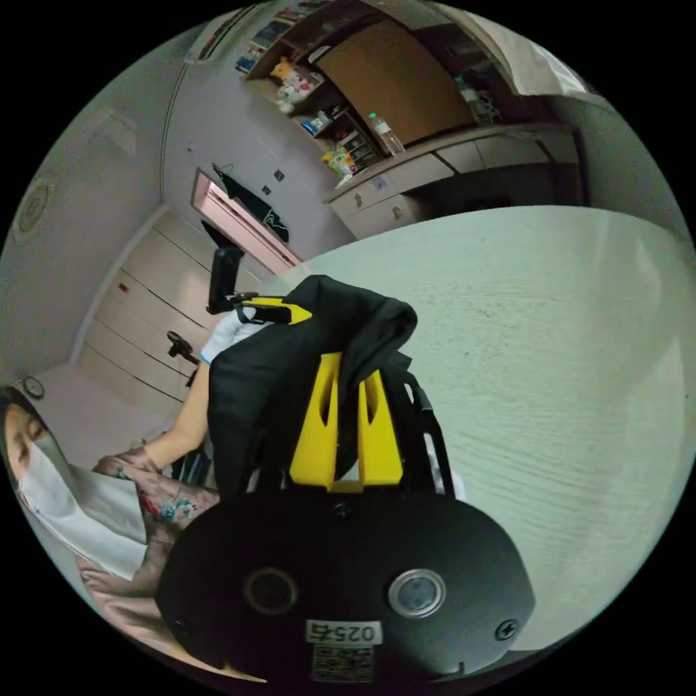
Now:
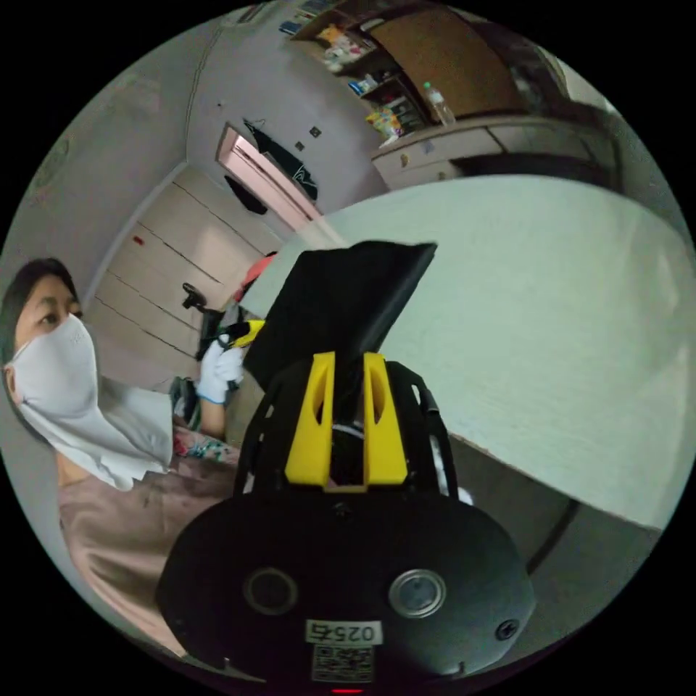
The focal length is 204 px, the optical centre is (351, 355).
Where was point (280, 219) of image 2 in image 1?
[258, 262]
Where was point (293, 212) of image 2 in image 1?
[271, 254]
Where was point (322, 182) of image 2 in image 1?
[292, 224]
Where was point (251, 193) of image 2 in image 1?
[227, 238]
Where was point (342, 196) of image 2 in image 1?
[311, 238]
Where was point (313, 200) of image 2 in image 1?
[285, 242]
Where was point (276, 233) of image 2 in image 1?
[256, 275]
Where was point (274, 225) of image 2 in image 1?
[253, 268]
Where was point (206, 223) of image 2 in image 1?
[187, 269]
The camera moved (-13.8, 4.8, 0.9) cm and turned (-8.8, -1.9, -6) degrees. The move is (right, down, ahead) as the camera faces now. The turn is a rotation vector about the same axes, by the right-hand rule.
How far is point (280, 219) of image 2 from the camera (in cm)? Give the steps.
Same point in image 1: (258, 262)
Lens distortion: too large to triangulate
Depth by eye: about 315.2 cm
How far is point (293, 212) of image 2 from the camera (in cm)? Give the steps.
Same point in image 1: (271, 254)
Lens distortion: too large to triangulate
Depth by eye: about 312.8 cm
